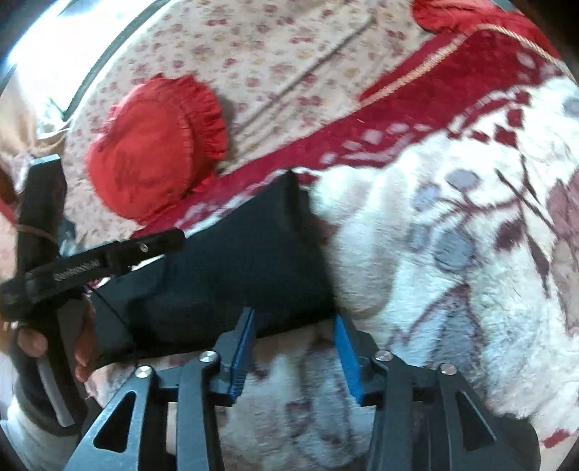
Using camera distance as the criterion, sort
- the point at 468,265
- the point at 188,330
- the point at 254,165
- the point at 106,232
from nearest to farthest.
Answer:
1. the point at 468,265
2. the point at 188,330
3. the point at 254,165
4. the point at 106,232

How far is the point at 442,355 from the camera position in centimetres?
8.6

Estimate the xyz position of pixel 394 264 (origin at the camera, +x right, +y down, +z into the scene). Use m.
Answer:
(0.064, 0.006, 0.129)

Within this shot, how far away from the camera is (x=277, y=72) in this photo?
343 mm

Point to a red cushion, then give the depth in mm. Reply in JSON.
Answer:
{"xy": [155, 145], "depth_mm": 349}

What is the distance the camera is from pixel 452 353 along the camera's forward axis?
0.273 feet

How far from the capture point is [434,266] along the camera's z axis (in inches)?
4.34

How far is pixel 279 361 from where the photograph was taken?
0.136m

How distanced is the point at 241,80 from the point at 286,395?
53.4cm

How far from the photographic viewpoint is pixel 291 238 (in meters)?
0.148

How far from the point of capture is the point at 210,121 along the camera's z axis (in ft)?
1.214

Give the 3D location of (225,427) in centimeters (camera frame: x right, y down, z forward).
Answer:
(-5.0, 13.0, 12.6)

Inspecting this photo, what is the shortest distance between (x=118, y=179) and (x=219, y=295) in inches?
18.10

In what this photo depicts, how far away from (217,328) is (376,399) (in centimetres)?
12.5

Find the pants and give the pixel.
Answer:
[231,272]

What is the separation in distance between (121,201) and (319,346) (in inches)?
22.09

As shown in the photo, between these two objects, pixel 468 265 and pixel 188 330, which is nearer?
pixel 468 265

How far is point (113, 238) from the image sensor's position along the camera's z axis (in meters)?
0.612

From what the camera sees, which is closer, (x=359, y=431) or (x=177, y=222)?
(x=359, y=431)
